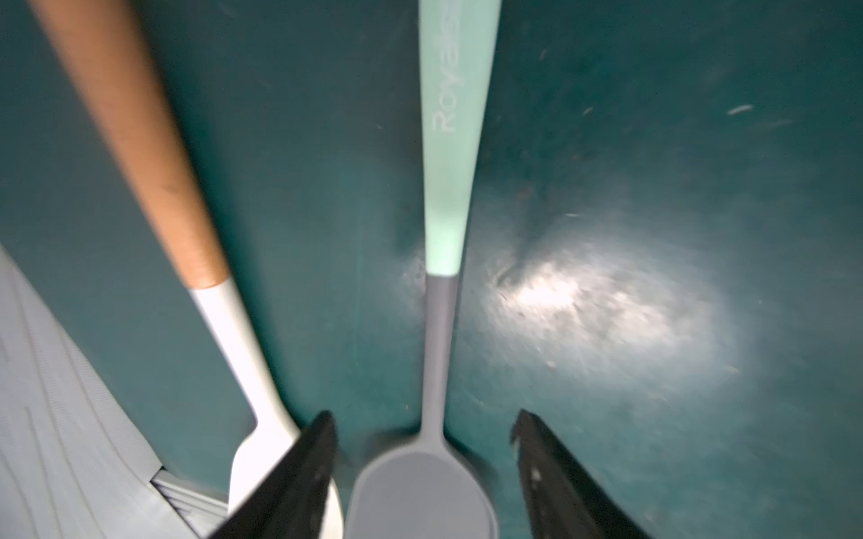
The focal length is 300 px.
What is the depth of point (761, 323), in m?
0.10
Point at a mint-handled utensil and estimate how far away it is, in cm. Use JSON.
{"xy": [418, 495], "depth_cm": 18.8}
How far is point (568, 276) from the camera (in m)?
0.10
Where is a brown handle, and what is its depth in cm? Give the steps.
Location: (91, 28)
Edge pixels: (110, 149), (171, 115)
Size in the image = sqrt((171 - 110)^2 + (149 - 115)^2) = 70 px
True size ≈ 2.2 cm
Distance = focal length * true size / size in the image = 300 * 2.2 / 70 = 9.4 cm
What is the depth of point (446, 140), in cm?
8.3
